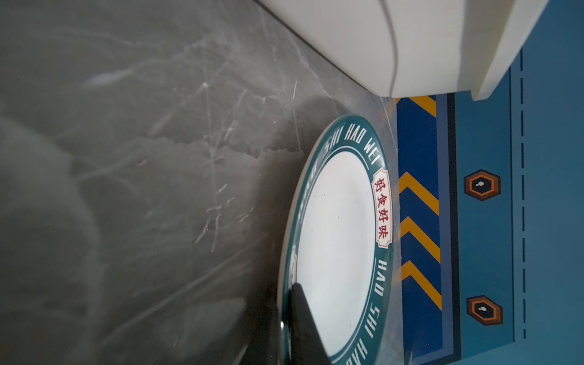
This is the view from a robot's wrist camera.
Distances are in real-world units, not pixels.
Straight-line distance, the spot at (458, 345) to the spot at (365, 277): 359 millimetres.
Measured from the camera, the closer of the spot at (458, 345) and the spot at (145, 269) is the spot at (145, 269).
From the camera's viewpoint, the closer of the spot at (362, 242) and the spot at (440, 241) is the spot at (362, 242).
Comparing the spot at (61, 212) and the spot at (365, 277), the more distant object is the spot at (365, 277).
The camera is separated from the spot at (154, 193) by 63 millimetres.
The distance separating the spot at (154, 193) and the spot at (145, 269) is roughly 21 millimetres.
